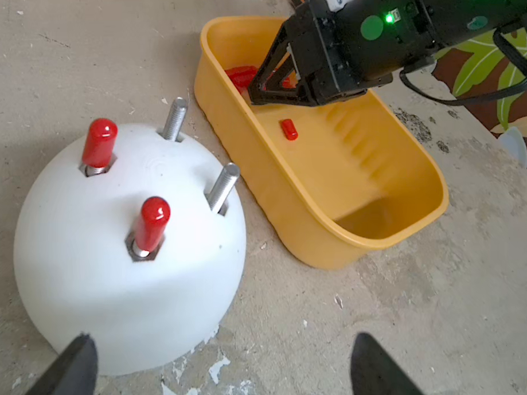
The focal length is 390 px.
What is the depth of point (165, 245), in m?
0.16
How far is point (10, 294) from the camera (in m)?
0.23
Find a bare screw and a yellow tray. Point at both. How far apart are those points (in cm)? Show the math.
Bare screw: at (176, 116), depth: about 18.2 cm
Yellow tray: at (348, 187), depth: about 38.7 cm
Offset across the image: about 15.5 cm
Depth offset = 38.7 - 18.2 = 20.5 cm
Distance = sqrt(offset across the image^2 + depth offset^2) = sqrt(15.5^2 + 20.5^2) = 25.7 cm
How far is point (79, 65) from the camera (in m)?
0.36
